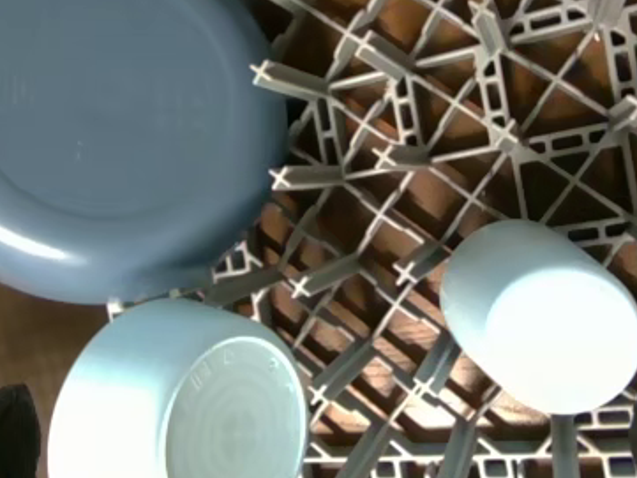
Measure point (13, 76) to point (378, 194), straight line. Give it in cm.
about 20.0 cm

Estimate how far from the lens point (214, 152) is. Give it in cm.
about 28.9 cm

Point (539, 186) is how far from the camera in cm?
about 30.7 cm

